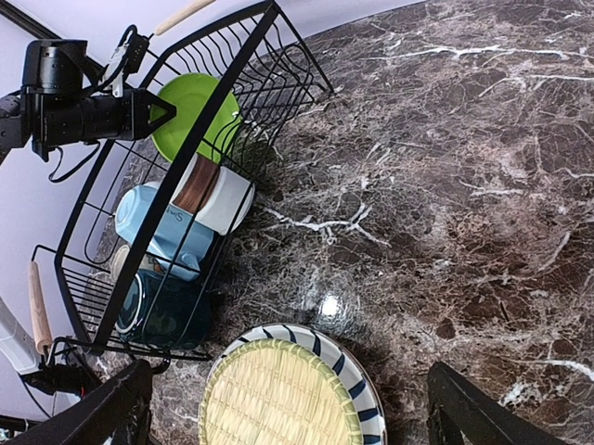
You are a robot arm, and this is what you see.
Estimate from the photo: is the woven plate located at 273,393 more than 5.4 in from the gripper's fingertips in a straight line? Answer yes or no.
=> yes
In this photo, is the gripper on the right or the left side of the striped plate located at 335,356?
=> left
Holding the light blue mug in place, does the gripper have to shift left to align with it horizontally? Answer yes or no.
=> yes
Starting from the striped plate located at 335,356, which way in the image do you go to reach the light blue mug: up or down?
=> up
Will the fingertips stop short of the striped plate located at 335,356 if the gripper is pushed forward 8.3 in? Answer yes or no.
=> no
